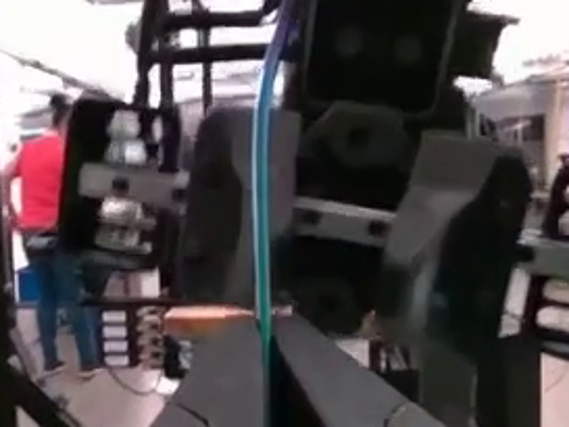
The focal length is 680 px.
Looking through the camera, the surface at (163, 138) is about 22.0 cm away.
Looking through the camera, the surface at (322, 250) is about 21.0 cm away.
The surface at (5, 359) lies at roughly 52.1 cm from the camera.
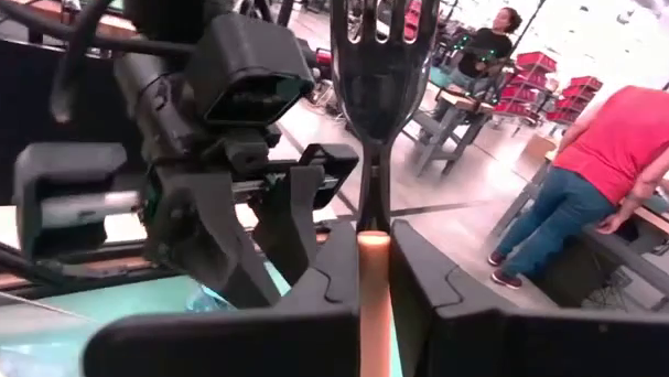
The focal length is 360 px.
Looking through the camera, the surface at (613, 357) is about 3.6 cm away.
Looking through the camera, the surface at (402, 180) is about 324.0 cm away.
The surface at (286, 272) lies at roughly 19.8 cm from the camera.
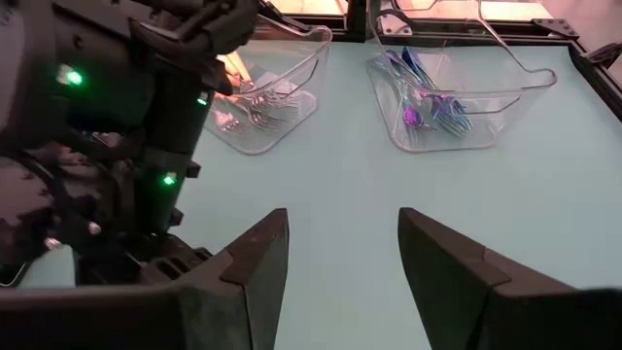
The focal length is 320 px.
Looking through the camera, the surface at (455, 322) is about 7.1 cm away.
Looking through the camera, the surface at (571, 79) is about 50.9 cm away.
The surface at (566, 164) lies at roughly 40.1 cm from the camera.
